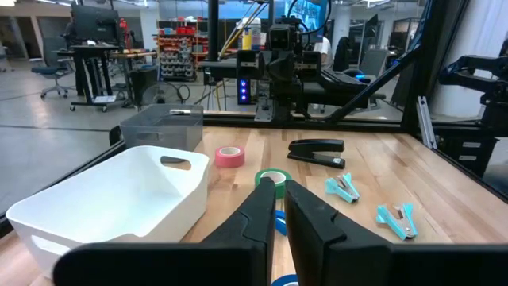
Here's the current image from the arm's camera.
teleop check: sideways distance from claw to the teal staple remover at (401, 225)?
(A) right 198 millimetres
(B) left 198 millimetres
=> A
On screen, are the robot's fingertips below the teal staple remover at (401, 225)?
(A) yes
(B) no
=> B
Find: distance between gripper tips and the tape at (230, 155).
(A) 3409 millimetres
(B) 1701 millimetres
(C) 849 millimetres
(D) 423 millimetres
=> D
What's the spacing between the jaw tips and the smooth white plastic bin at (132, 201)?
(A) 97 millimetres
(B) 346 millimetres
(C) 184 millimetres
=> B
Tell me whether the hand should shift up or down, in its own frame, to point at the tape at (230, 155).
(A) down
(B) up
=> A
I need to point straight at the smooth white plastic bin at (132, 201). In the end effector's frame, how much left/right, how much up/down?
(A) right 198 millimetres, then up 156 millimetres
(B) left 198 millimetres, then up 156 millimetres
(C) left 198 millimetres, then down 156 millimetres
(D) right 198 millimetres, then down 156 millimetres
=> C
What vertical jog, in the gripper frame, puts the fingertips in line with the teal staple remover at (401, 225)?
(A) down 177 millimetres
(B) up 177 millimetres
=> A
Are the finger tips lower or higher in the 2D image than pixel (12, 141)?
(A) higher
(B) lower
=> B
